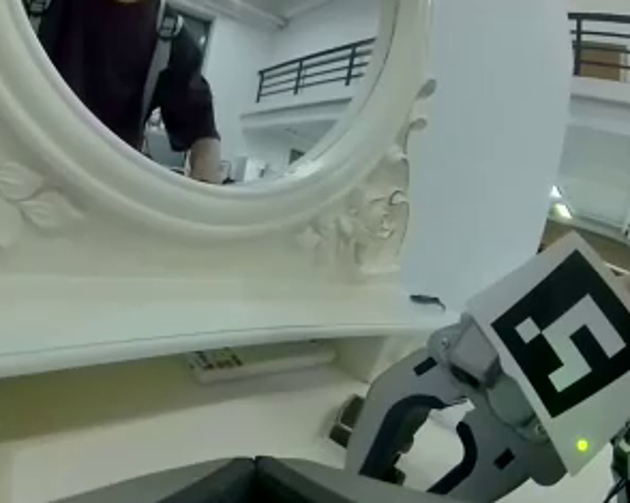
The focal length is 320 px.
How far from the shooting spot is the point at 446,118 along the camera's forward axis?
551 mm

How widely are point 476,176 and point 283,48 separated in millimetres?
4798

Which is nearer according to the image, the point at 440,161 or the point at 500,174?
the point at 440,161

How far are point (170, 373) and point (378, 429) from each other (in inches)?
8.12

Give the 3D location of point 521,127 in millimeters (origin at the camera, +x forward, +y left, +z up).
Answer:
(880, -597, 365)

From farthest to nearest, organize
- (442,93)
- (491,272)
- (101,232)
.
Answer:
(491,272) > (442,93) > (101,232)

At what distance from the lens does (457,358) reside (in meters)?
0.16

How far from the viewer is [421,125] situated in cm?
48.4

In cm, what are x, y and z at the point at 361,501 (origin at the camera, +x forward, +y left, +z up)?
(6.4, -1.3, -5.8)

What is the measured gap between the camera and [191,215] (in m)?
0.28

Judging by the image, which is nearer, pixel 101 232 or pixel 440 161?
pixel 101 232

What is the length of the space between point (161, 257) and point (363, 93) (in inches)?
13.89

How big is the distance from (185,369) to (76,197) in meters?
0.20

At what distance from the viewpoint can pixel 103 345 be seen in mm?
151

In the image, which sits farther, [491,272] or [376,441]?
[491,272]

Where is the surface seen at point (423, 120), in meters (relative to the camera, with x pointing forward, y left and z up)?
(0.481, -0.163, 0.195)

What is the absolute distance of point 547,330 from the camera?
0.430 ft

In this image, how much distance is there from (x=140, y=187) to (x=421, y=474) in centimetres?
34.2

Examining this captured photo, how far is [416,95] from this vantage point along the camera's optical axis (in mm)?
466

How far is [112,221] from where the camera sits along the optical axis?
0.797 feet

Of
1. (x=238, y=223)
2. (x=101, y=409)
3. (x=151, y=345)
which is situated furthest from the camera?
(x=238, y=223)

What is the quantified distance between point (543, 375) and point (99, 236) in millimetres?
312

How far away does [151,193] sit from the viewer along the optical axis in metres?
0.25
